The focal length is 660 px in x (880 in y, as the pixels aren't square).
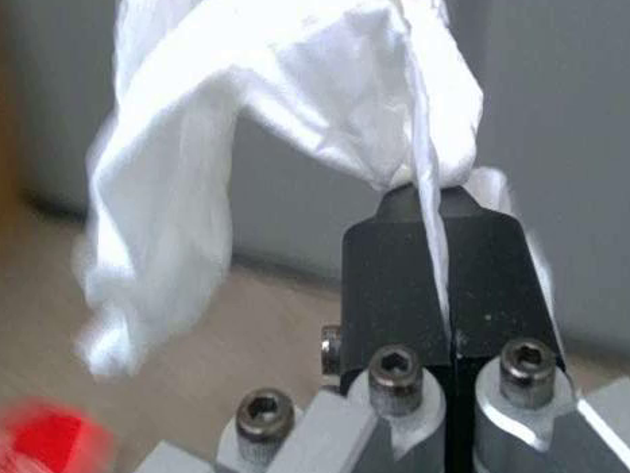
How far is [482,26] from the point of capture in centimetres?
55.9

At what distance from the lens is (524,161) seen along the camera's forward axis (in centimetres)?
60.0

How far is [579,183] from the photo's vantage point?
58.3 centimetres

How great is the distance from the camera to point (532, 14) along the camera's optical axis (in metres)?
0.54

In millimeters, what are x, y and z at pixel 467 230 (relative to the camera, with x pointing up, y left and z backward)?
(1, -30, -127)

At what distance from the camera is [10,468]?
57.6 cm

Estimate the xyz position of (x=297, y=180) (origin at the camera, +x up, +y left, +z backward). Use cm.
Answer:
(4.7, 1.8, -72.1)

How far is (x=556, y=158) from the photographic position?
580 millimetres

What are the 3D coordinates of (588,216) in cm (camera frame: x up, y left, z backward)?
(1.4, -25.6, -59.4)

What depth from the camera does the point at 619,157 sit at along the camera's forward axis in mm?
557

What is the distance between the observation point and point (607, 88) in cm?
53.6

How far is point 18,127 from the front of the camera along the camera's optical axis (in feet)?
2.64
